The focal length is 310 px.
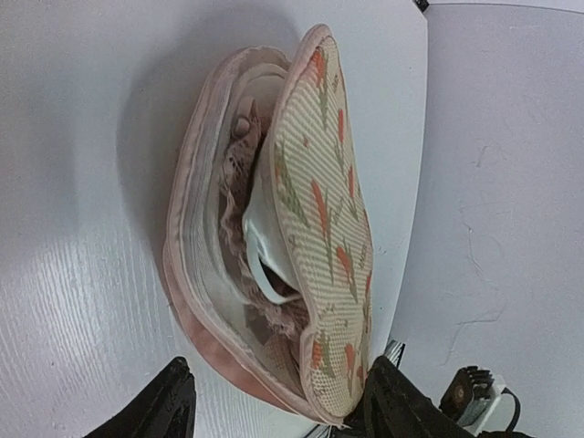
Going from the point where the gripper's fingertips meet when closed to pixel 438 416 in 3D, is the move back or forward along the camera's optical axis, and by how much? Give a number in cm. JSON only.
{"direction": "back", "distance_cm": 3.6}

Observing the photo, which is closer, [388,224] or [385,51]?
[385,51]

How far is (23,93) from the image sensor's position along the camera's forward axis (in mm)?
98

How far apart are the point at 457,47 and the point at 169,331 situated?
634mm

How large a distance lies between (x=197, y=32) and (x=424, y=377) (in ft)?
2.563

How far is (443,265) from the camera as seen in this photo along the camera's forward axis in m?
0.571

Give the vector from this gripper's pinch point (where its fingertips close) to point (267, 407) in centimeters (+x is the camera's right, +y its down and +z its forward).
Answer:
(-1.8, 16.5, 21.3)

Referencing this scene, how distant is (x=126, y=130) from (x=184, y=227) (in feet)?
0.207

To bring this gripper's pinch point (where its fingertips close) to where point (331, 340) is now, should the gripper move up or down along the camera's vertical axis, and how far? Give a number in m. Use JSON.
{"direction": "down", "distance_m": 0.025}

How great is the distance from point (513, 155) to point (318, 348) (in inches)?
20.26

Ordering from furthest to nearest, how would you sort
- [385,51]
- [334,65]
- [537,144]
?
[537,144] > [385,51] > [334,65]

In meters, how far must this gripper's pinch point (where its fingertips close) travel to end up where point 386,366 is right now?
0.034

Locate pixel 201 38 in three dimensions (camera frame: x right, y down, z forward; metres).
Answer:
(-0.050, -0.105, 0.163)

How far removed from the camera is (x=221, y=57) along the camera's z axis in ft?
0.583

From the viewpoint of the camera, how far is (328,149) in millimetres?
162

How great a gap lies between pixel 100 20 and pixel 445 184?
1.928ft

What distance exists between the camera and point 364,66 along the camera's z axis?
1.027 ft

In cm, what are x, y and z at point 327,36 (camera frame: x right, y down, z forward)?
(2.3, -9.7, 15.0)

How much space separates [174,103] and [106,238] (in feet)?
0.275

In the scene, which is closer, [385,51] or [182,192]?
[182,192]

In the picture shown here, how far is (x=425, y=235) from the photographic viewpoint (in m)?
0.586

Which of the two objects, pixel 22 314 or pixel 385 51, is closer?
pixel 22 314

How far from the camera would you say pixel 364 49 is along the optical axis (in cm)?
30.9

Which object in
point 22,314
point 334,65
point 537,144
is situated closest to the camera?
point 22,314

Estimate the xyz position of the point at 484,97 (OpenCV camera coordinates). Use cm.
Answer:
(36.7, -21.4, 46.3)

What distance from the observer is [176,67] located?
0.515 ft

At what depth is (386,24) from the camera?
1.116 feet
